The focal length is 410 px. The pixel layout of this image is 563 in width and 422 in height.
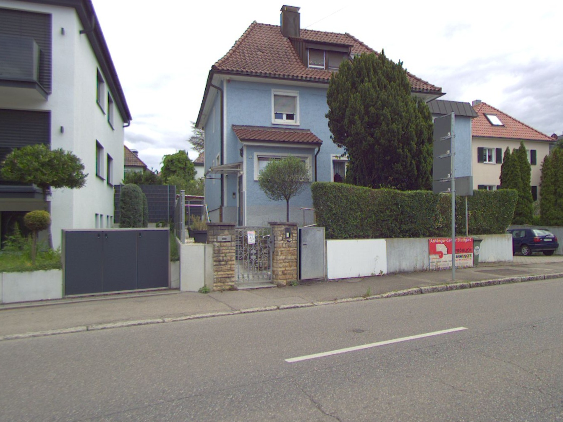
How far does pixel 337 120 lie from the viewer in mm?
14364

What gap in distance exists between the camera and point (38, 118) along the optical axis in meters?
11.7

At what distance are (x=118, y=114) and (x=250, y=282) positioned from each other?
17.2m

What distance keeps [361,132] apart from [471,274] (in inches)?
211

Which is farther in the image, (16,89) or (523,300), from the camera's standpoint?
(16,89)

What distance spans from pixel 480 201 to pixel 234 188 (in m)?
9.70

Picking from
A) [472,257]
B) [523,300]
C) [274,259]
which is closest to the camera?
[523,300]

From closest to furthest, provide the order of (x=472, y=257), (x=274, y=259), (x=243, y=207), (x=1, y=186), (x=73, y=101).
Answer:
(x=274, y=259) < (x=1, y=186) < (x=73, y=101) < (x=472, y=257) < (x=243, y=207)

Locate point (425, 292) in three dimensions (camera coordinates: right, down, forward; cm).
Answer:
(307, 167, 879)

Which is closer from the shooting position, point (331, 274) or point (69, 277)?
point (69, 277)

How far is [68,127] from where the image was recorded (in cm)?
1162

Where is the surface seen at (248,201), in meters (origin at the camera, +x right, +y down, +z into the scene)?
(-1.30, -0.35, 16.52)

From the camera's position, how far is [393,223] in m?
11.7

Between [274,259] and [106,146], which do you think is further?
[106,146]

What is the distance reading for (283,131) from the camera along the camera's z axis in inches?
685

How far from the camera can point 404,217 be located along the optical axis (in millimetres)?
11886

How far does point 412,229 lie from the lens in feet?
40.3

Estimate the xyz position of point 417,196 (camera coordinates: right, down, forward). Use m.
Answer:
(3.92, -0.39, 11.86)

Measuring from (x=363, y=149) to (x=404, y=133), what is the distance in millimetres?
1468

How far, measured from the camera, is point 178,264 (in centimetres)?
864

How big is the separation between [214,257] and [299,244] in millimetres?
2108

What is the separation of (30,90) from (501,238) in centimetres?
1598

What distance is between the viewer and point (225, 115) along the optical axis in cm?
1787
